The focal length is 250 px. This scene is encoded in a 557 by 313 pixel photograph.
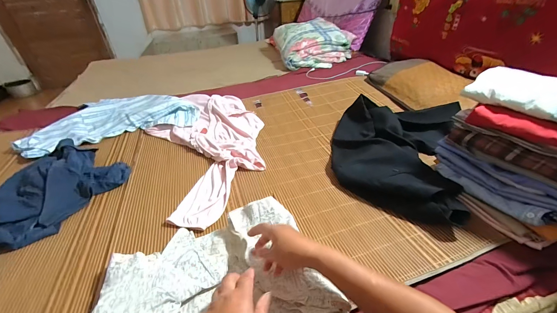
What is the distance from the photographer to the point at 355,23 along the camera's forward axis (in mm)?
1602

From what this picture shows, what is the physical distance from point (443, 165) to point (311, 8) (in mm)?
1929

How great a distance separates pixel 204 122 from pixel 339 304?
83.2 cm

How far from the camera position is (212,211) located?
2.071ft

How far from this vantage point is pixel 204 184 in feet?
2.342

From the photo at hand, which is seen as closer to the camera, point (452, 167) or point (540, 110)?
point (540, 110)

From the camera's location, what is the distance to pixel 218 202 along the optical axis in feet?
2.143

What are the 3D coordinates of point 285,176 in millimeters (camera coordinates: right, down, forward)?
(21, 59, 744)

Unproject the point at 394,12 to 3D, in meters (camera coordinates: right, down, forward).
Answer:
(0.701, -0.870, 1.529)

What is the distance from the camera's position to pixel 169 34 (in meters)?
2.398

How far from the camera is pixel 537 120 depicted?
1.599 feet

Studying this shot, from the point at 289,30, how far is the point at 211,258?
4.823ft

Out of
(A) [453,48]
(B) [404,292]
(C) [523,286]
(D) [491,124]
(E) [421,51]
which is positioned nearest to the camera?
(B) [404,292]

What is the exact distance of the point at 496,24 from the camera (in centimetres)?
98.0

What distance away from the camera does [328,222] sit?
23.86 inches

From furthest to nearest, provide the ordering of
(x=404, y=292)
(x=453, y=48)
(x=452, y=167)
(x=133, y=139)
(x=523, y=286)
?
(x=453, y=48)
(x=133, y=139)
(x=452, y=167)
(x=523, y=286)
(x=404, y=292)

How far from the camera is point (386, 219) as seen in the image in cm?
60.1

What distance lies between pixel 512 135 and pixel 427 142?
0.289 metres

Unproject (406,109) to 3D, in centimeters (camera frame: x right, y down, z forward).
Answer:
(52.3, -19.3, 103.3)

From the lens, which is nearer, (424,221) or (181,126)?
(424,221)

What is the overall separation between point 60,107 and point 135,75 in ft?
1.314

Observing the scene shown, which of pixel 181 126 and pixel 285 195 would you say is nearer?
pixel 285 195

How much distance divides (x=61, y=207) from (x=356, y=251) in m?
0.728
